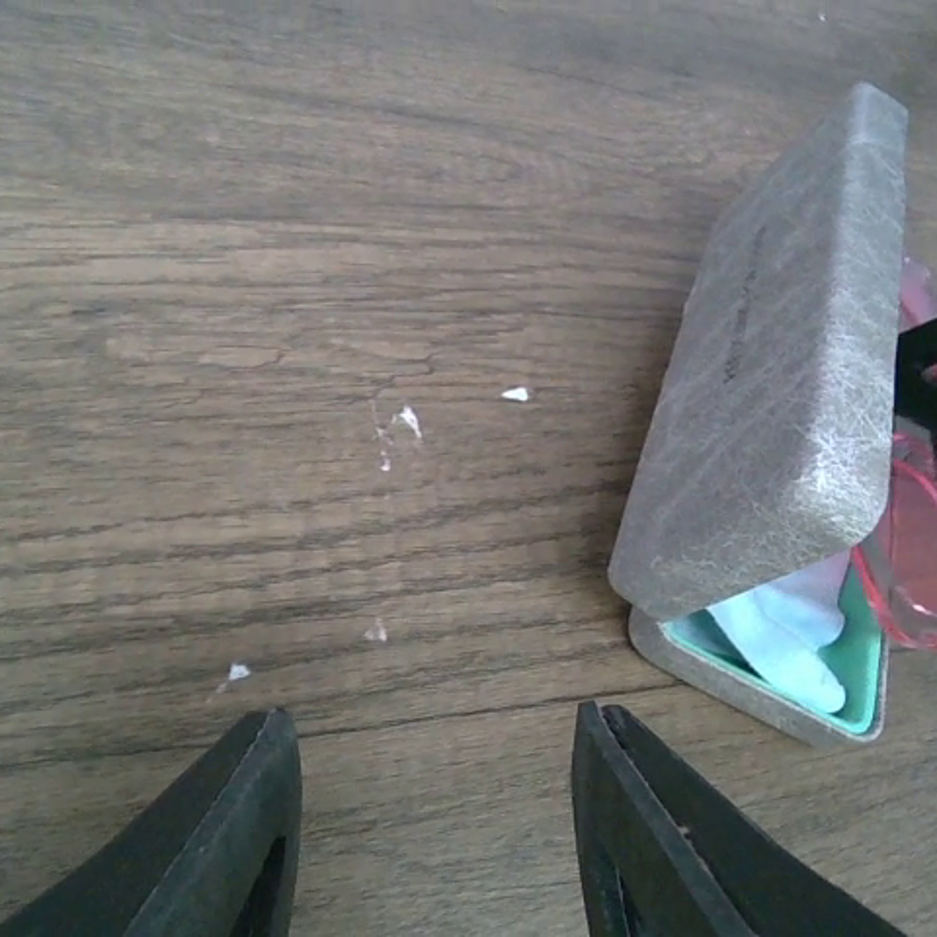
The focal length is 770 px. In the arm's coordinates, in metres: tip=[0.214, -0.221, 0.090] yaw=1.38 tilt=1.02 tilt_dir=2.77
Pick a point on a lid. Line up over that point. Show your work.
Lid: at (762, 479)
Where the gripper would land: (331, 834)
Gap right in the image ≈ 0.068 m
Gap up in the image ≈ 0.056 m
Image right, in the arm's axes = (cos(yaw), sin(yaw)) = (cos(1.38), sin(1.38)) = (0.190, 0.982)
Image up, in the arm's axes = (-sin(yaw), cos(yaw)) = (-0.982, 0.190)
Move = gap right × image right + gap up × image up = 0.068 × (0.190, 0.982) + 0.056 × (-0.982, 0.190) = (-0.042, 0.077) m
New position = tip + move = (0.214, -0.221) + (-0.042, 0.077) = (0.172, -0.144) m
Length of the move = √((-0.042)² + 0.077²) = 0.088 m
Lined up to begin with (within 0.02 m)? 0.088 ≥ 0.02, so no
